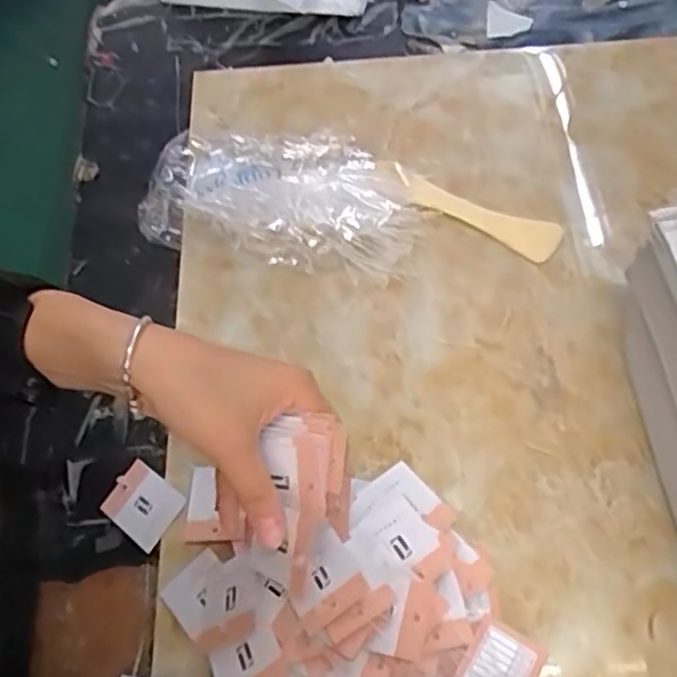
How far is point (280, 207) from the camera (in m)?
0.486
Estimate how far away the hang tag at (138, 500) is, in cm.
43.9
